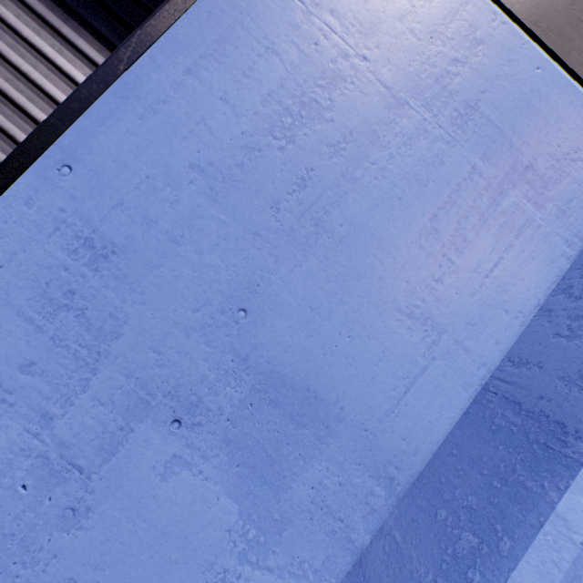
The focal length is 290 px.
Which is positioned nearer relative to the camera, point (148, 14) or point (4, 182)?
point (4, 182)

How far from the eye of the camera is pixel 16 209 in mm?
1092

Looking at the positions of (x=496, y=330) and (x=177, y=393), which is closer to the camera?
(x=177, y=393)

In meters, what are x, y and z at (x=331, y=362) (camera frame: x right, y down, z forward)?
(0.16, 0.29, 1.19)

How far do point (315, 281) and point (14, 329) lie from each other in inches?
44.9

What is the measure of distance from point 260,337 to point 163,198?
26.3 inches

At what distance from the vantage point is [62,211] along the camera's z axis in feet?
3.63

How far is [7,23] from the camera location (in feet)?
4.70

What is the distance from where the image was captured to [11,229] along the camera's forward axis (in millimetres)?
1087

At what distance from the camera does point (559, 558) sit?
2.41 feet

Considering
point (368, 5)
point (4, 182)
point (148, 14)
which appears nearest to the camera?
point (4, 182)

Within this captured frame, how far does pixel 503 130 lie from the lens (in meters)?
1.31

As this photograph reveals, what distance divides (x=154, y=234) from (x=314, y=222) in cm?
64

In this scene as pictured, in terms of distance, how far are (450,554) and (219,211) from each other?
140 cm

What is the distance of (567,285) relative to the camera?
125 cm

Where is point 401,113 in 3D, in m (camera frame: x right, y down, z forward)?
(0.48, -0.77, 1.26)

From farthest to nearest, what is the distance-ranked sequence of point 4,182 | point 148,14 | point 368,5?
point 148,14 → point 368,5 → point 4,182

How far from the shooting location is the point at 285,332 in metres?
1.17

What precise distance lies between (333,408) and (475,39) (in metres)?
1.74

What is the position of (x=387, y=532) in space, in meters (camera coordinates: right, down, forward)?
(0.37, 0.94, 1.14)

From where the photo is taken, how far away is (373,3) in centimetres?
127

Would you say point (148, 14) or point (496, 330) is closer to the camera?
point (496, 330)

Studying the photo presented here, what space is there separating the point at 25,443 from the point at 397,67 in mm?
2104
